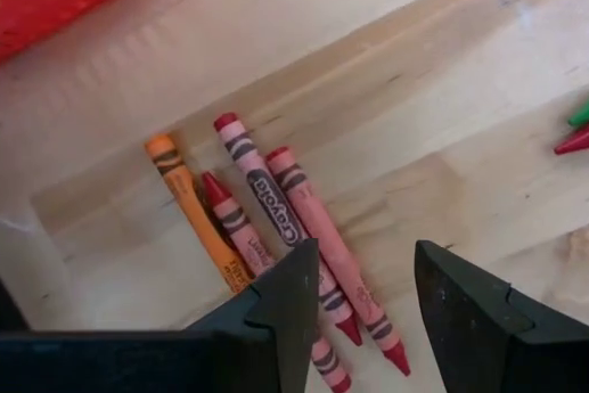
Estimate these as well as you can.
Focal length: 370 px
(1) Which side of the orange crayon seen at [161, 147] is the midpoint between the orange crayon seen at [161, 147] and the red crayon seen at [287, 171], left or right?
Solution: Right.
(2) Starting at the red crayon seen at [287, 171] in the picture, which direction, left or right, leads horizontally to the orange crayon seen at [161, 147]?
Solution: Left.
